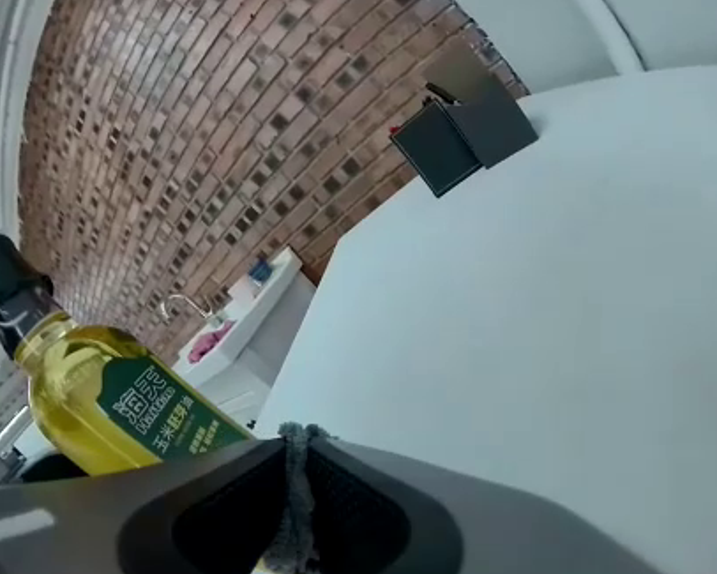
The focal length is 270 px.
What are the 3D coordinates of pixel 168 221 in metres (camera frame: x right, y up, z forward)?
(-0.730, 0.275, 0.870)

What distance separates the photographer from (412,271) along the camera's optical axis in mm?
287

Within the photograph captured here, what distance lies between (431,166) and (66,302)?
244.9cm

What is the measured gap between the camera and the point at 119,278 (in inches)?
41.44

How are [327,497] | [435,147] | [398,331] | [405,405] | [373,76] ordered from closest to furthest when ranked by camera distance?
[327,497] → [405,405] → [398,331] → [435,147] → [373,76]

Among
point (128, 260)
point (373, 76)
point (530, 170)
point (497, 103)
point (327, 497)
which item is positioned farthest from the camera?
point (128, 260)

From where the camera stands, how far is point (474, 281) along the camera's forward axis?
0.201 m

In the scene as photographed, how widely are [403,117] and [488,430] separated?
2.451 ft

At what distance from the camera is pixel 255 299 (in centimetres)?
66.2

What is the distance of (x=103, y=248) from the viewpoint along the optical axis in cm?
96.6

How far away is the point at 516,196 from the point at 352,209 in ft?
1.961

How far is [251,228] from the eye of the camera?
86.0 centimetres

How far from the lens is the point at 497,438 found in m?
0.104

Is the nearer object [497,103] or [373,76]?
[497,103]

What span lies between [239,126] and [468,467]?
909 millimetres

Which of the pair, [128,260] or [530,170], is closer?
[530,170]

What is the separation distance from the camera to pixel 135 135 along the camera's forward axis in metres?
0.697

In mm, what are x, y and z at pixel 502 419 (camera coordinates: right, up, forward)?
(67, -58, 110)

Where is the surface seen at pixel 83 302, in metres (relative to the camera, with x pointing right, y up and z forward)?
(-1.832, -0.073, 1.215)

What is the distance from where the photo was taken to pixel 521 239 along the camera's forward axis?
0.644ft

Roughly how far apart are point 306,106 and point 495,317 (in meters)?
0.750

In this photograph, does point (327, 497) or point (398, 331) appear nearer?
point (327, 497)

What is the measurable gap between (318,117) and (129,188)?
814 millimetres
